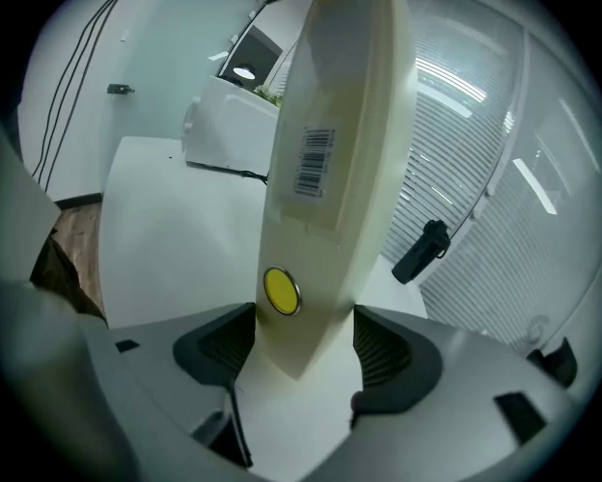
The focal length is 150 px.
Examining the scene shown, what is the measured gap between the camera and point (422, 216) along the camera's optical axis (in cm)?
41.0

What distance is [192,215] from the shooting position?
209mm

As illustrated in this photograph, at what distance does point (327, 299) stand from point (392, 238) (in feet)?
1.718

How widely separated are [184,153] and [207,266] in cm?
38.5

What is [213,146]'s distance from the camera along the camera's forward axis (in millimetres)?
334

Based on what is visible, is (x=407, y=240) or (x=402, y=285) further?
(x=407, y=240)

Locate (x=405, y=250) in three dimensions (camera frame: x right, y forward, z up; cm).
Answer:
(37.9, 46.1, -3.5)

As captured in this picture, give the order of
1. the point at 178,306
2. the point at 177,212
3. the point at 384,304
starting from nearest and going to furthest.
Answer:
the point at 178,306, the point at 177,212, the point at 384,304

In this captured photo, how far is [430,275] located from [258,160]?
742 mm

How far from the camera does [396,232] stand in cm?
46.8

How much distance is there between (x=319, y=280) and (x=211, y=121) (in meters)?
0.470

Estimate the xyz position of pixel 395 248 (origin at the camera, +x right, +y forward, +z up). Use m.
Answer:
(0.345, 0.480, -0.028)

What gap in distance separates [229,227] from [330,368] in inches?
9.89

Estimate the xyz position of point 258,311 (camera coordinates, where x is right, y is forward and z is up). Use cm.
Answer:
(-2.9, 9.0, -4.8)

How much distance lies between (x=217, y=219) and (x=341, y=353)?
0.281 m

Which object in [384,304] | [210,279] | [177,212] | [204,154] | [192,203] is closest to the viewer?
[210,279]

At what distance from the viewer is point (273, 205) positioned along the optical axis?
0.249 feet

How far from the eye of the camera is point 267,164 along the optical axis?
1.622 feet

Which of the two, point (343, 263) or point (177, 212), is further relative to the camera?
point (177, 212)

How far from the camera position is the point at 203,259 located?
16.2 cm

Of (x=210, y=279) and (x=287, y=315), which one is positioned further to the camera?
(x=210, y=279)

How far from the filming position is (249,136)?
0.378 metres

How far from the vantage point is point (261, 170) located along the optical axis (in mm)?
496
